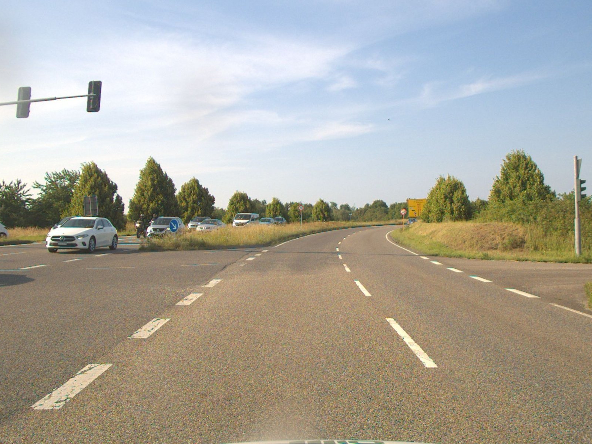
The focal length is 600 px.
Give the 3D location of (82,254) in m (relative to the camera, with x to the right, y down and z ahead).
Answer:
(-8.65, 1.24, 24.33)

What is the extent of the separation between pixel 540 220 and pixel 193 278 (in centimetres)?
2138

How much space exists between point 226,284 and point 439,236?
83.6 feet

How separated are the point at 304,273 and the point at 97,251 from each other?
40.4 ft

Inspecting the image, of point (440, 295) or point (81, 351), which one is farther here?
point (440, 295)

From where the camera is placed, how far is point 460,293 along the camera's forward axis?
12.9 m

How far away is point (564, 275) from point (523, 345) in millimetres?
10854

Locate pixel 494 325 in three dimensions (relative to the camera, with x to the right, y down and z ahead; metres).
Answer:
(2.99, 1.49, 8.97)

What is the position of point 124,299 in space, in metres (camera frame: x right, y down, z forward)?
(-3.21, 1.39, 11.27)

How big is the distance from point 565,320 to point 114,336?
22.8 feet

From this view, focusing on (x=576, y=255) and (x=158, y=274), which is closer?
(x=158, y=274)

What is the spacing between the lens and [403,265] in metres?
20.5

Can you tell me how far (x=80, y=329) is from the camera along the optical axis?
8189 mm

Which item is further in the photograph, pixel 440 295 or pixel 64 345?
pixel 440 295

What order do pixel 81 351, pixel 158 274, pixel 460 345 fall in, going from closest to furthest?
pixel 81 351
pixel 460 345
pixel 158 274

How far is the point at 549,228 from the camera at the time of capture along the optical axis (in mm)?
29686

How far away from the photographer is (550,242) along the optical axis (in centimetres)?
2817

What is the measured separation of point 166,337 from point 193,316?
173 cm

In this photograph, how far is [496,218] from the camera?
34425 millimetres

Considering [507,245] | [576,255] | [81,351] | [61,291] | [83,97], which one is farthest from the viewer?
[507,245]

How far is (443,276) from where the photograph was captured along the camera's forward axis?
17057mm

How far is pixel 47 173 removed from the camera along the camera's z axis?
7947 cm

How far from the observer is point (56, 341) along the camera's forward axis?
736 cm
